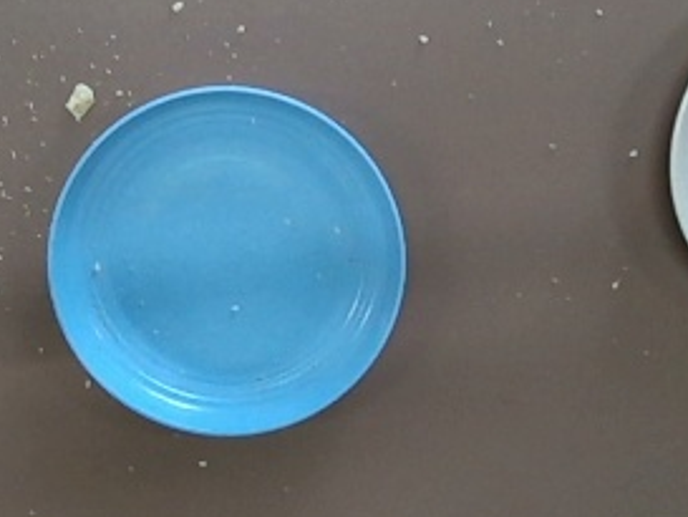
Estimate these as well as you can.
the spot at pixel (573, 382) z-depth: 23 inches
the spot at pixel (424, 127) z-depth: 22 inches
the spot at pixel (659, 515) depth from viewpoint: 24 inches
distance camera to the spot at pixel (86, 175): 21 inches
